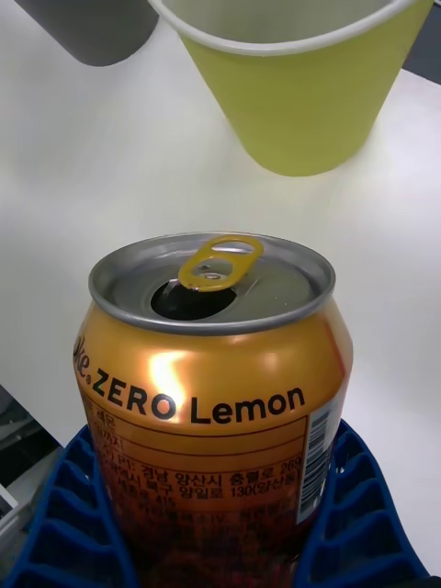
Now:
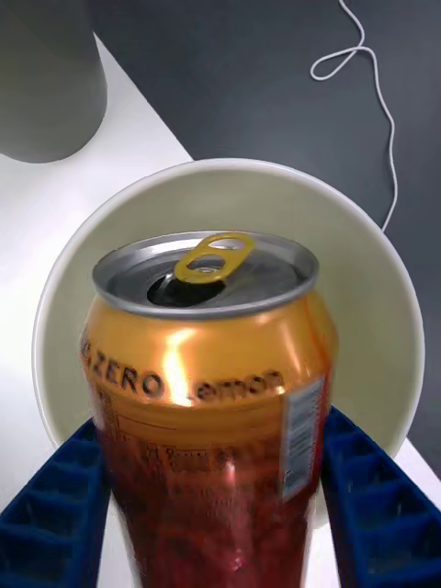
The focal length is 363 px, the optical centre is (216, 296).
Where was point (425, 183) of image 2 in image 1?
out of view
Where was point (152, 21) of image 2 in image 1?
hidden
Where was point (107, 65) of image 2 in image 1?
out of view
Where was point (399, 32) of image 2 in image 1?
out of view
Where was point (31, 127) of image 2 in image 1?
out of view
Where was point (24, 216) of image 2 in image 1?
[125, 110]
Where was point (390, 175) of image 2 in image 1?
out of view
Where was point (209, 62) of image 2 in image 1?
hidden
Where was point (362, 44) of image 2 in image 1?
out of view
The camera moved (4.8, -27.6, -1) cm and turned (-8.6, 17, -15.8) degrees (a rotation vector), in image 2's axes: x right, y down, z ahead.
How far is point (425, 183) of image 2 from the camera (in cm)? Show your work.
Match in image 1: out of view, so can't triangulate
Depth ≈ 111.0 cm
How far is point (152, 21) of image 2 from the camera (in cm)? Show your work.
Match in image 1: hidden, so can't triangulate
Depth ≈ 105.8 cm
